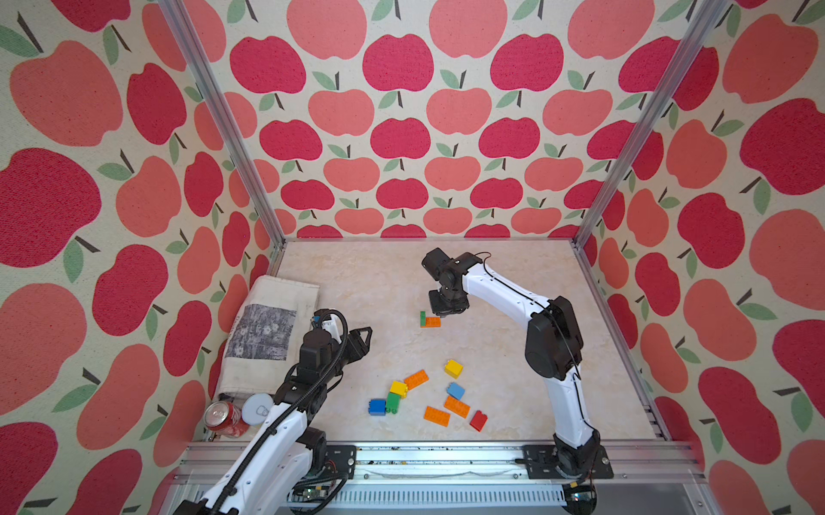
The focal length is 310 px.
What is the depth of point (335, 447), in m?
0.770
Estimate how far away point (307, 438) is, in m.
0.656
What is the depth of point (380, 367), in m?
0.913
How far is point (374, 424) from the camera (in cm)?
81.2
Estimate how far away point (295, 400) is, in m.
0.578
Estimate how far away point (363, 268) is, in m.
1.161
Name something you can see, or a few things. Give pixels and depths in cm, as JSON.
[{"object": "orange lego plate", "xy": [452, 404], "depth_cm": 83.4}, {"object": "orange lego plate", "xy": [418, 379], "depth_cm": 88.0}, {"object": "folded beige printed cloth", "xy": [270, 324], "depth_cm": 92.7}, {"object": "red soda can", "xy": [231, 418], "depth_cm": 73.0}, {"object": "yellow lego brick", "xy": [397, 387], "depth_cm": 84.7}, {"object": "blue lego brick", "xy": [376, 407], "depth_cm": 81.3}]
